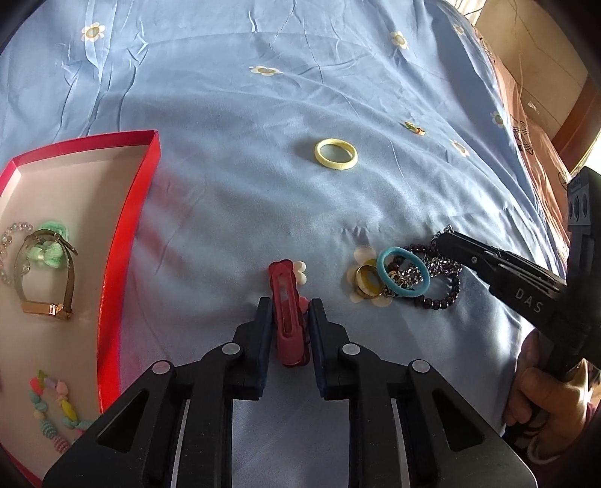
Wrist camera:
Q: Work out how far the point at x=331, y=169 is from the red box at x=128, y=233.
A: 0.159 m
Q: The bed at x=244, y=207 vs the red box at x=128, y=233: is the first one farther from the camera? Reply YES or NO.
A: YES
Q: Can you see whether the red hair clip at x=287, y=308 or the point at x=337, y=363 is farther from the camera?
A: the red hair clip at x=287, y=308
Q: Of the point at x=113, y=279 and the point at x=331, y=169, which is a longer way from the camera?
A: the point at x=331, y=169
